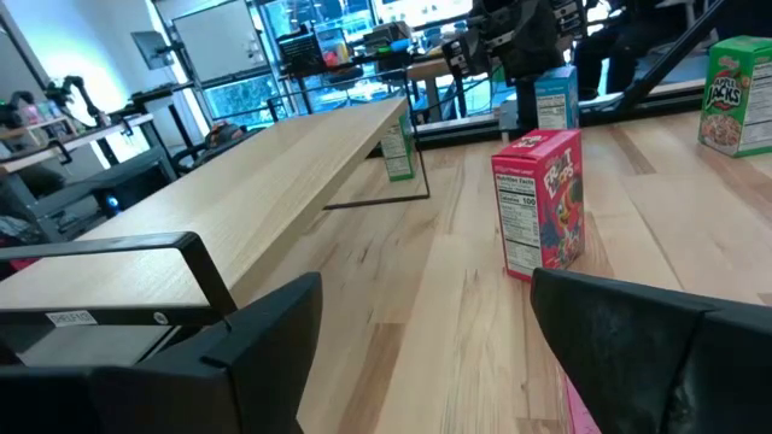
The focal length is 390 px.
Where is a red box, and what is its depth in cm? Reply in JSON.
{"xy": [537, 164], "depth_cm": 29.2}
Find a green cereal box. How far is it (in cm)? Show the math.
Pixel: (736, 122)
Endpoints: (735, 37), (735, 156)
Size in the image = 156 - 37 = 119 px
Actual size ≈ 13.4 cm
Distance from the camera = focal length × actual size / size in the image = 390 × 13.4 / 119 = 43.9 cm
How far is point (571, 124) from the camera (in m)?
0.531
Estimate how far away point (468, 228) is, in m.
0.465
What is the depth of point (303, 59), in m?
3.103
